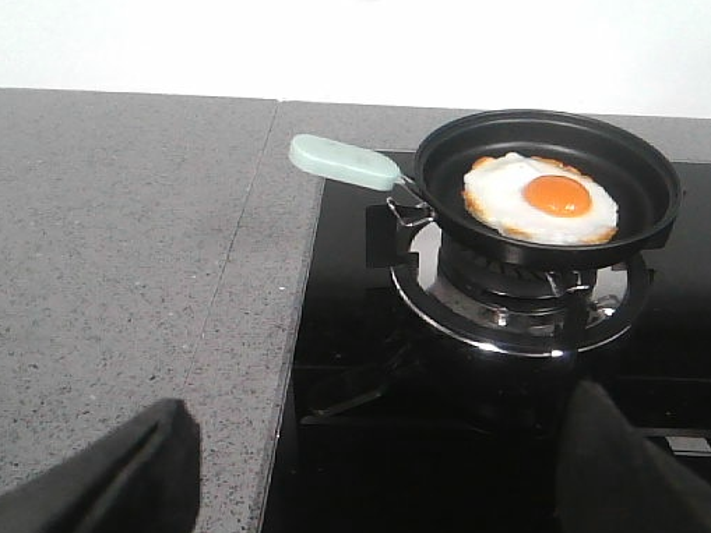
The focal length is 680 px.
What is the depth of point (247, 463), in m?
0.36
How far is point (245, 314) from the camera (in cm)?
45.1
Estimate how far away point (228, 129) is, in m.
0.65
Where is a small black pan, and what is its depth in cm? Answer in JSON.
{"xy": [622, 162], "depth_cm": 46.2}
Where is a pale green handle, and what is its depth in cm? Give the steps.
Location: (327, 158)
Edge pixels: (289, 148), (401, 177)
Apparent span = √((401 - 289)² + (177 - 148)²) = 116 px
Physical span ≈ 6.6 cm
Depth = focal length · physical span / apparent span = 680 · 6.6 / 116 = 38.7 cm
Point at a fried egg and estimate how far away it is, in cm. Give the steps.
Location: (538, 200)
Edge pixels: (465, 186), (616, 214)
Apparent span = √((616 - 465)² + (214 - 186)²) = 154 px
Physical span ≈ 9.4 cm
Depth = focal length · physical span / apparent span = 680 · 9.4 / 154 = 41.5 cm
